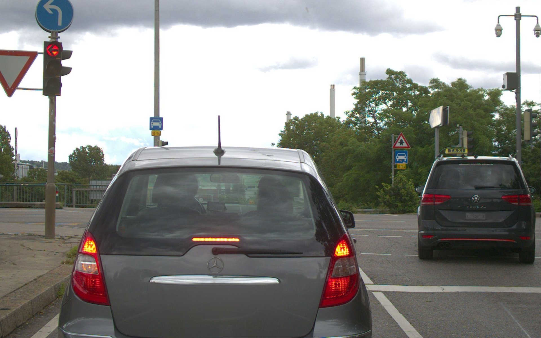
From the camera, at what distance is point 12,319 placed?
782cm

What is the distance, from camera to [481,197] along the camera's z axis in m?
13.9

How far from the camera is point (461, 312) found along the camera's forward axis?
9.65m

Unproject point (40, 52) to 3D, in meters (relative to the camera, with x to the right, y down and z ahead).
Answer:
(-3.65, -1.80, 15.44)

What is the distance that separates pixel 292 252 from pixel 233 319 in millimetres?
477

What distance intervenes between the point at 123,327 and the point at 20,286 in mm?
5086

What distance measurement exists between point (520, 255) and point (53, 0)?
8214 mm

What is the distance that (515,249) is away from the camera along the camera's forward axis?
13.8 metres

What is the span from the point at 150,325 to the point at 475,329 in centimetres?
447

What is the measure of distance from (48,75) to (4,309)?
26.2 ft

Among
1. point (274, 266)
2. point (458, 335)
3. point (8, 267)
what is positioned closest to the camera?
point (274, 266)

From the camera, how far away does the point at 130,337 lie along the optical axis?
5050mm

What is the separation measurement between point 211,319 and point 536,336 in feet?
13.8

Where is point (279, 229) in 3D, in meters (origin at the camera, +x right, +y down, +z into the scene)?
(0.06, 0.36, 5.54)

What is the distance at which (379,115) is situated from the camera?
75.4 meters

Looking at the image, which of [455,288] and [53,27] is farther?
[53,27]

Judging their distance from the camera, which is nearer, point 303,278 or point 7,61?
point 303,278

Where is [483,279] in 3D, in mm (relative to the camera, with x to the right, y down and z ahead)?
(2798, 1471, 12554)

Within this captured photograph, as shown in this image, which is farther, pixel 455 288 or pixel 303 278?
pixel 455 288

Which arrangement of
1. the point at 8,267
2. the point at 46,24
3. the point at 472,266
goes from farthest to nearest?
the point at 46,24 → the point at 472,266 → the point at 8,267

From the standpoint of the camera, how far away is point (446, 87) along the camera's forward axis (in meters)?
60.4

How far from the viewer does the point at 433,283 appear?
12.1 m

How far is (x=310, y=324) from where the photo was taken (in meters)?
5.05
